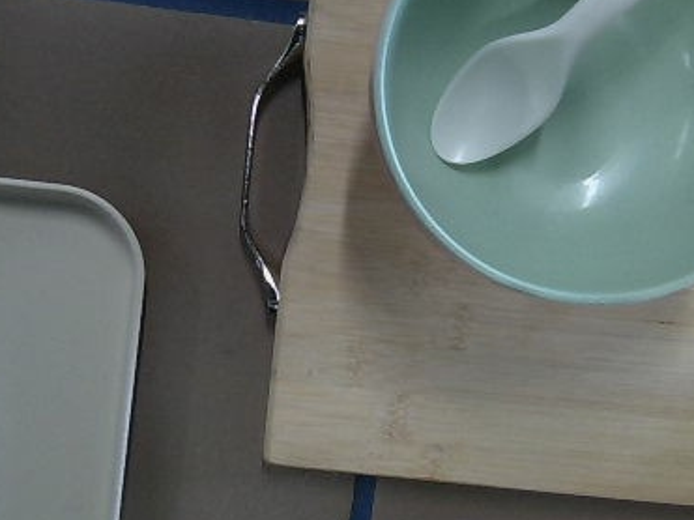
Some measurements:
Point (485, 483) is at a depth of 0.34 m.
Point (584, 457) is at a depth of 0.35 m.
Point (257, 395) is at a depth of 0.34 m.
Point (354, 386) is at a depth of 0.34 m.
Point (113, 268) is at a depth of 0.34 m.
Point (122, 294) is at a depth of 0.34 m.
